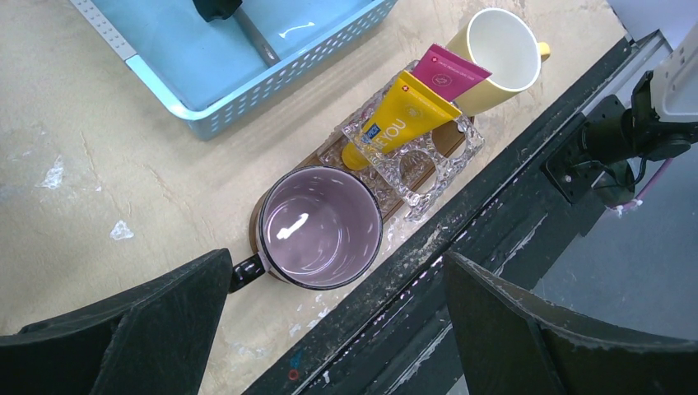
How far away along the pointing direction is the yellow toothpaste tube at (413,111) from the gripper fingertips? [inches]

4.8in

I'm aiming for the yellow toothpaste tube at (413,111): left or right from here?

right

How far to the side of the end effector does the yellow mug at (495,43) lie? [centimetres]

right 14.8cm

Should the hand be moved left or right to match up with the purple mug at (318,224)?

left

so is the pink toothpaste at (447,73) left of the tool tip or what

no

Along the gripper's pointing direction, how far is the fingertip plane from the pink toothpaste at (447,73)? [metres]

0.147m

